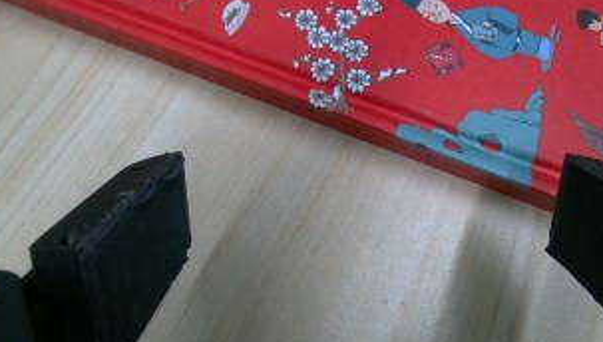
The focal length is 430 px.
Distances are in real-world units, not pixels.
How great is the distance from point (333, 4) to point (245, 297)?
86 millimetres

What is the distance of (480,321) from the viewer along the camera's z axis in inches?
4.19

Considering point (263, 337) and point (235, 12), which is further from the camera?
point (235, 12)

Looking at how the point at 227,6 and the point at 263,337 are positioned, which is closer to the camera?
the point at 263,337

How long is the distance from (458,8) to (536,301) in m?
0.086

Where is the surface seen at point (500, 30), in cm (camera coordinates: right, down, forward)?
(6.0, -4.2, 12.4)

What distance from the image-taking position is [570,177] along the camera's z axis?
0.081 meters

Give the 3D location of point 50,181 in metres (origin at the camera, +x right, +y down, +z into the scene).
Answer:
(-0.066, 0.003, 0.120)

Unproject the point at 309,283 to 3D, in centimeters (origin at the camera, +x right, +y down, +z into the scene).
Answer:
(0.2, 2.8, 11.0)

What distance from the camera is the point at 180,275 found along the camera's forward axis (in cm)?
11.1

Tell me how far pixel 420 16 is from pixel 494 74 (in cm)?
2.8

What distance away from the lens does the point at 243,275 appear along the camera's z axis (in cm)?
11.1

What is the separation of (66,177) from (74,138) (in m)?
0.012

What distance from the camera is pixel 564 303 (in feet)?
0.352

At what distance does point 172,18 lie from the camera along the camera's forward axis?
0.413ft

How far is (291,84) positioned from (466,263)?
0.220ft

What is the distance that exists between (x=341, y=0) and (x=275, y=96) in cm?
3.6

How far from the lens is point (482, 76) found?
0.119 meters

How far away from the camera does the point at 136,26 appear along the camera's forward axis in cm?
12.7

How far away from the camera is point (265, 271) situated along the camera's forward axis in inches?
4.38
